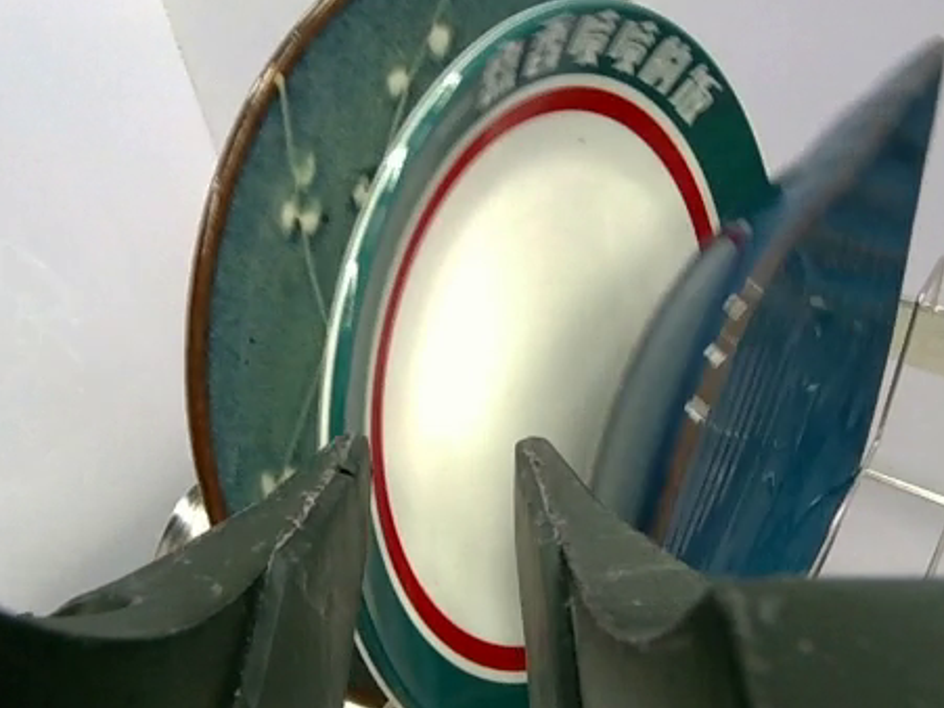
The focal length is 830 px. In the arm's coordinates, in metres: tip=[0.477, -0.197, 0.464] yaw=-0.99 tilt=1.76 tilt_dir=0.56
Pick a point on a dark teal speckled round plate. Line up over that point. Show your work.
Dark teal speckled round plate: pixel (325, 109)
Where the gripper would land: (477, 666)
Error right in the picture: about -0.022 m
Error up in the picture: about 0.066 m
Picture right, in the arm's axes = (cos(yaw), sin(yaw)) = (cos(-0.99), sin(-0.99)) = (0.549, -0.836)
Picture up, in the arm's axes = (-sin(yaw), cos(yaw)) = (0.836, 0.549)
Move = error right * picture right + error up * picture up = -0.022 * (0.549, -0.836) + 0.066 * (0.836, 0.549) = (0.043, 0.055) m
Target = tip + move = (0.477, -0.197) + (0.043, 0.055) = (0.520, -0.142) m
Distance to move = sqrt(0.043^2 + 0.055^2) = 0.070 m
Lined up before the move (within 0.02 m)? 0.070 >= 0.02, so no
